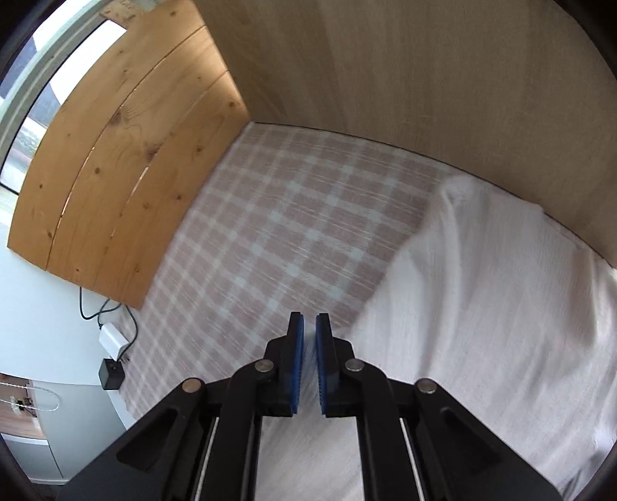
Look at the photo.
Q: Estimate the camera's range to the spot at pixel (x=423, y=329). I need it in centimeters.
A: The depth is 19.7 cm.
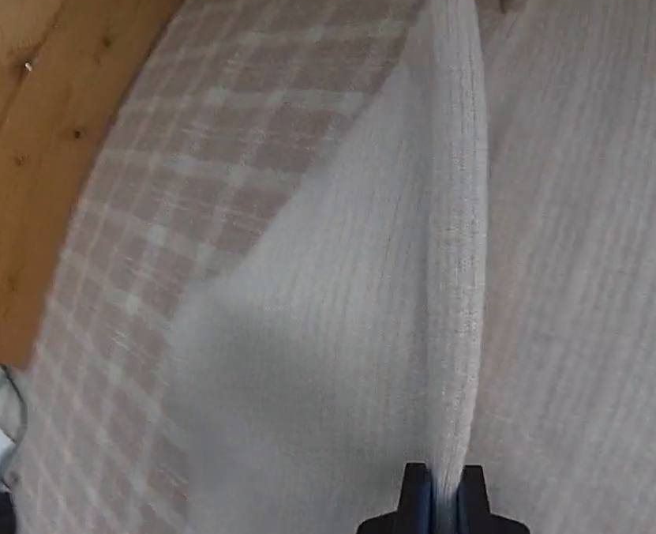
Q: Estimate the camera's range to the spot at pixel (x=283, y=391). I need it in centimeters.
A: The depth is 16.3 cm.
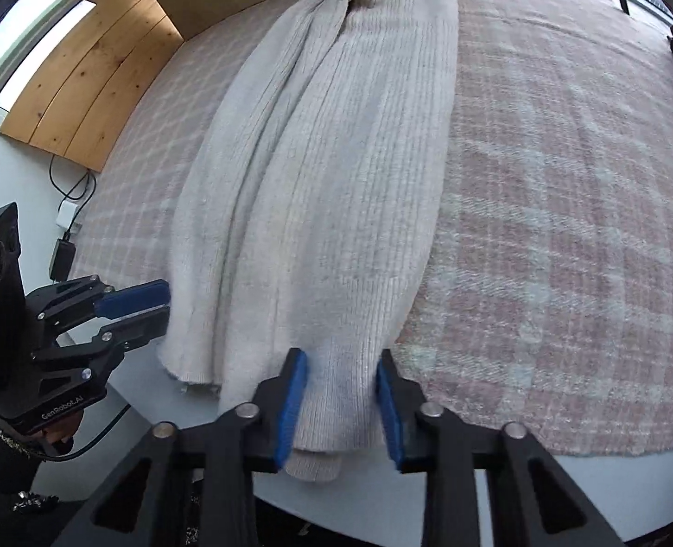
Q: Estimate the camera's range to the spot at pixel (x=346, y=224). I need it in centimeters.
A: The depth is 14.3 cm.
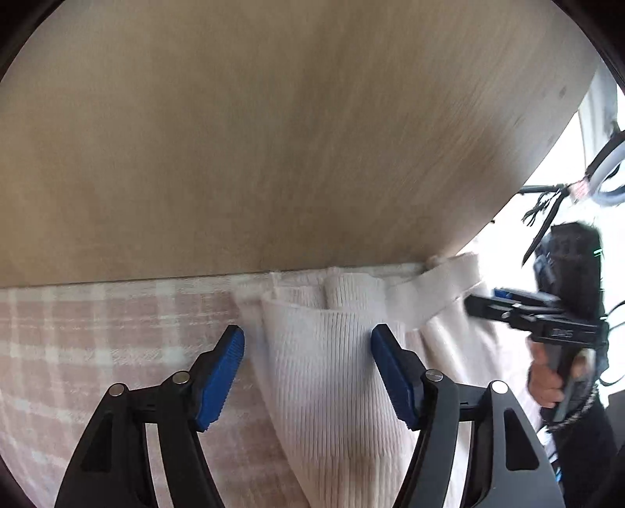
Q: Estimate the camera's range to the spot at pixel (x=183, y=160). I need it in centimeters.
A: The depth is 6.5 cm.
